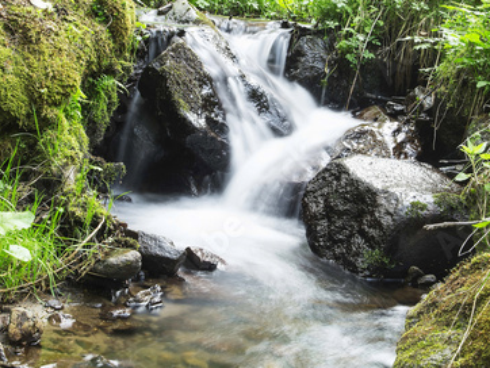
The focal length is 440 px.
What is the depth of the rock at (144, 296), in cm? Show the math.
Endpoints: (125, 304), (162, 289)
Real size ~ 28.8 cm
Apparent size = sqrt((162 - 125)**2 + (304 - 289)**2) = 40 px
Depth = focal length * real size / apparent size = 440 * 28.8 / 40 = 316.8 cm
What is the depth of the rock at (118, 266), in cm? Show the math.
Endpoints: (92, 265), (141, 269)
Real size ~ 35.0 cm
Apparent size = sqrt((141 - 92)**2 + (269 - 265)**2) = 49 px
Depth = focal length * real size / apparent size = 440 * 35.0 / 49 = 314.3 cm
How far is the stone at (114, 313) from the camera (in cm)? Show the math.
Endpoints: (99, 314), (133, 312)
Real size ~ 23.2 cm
Apparent size = sqrt((133 - 99)**2 + (314 - 312)**2) = 34 px
Depth = focal length * real size / apparent size = 440 * 23.2 / 34 = 300.2 cm
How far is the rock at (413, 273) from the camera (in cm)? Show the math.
Endpoints: (418, 267), (407, 283)
Real size ~ 18.9 cm
Apparent size = sqrt((418 - 407)**2 + (283 - 267)**2) = 19 px
Depth = focal length * real size / apparent size = 440 * 18.9 / 19 = 437.7 cm
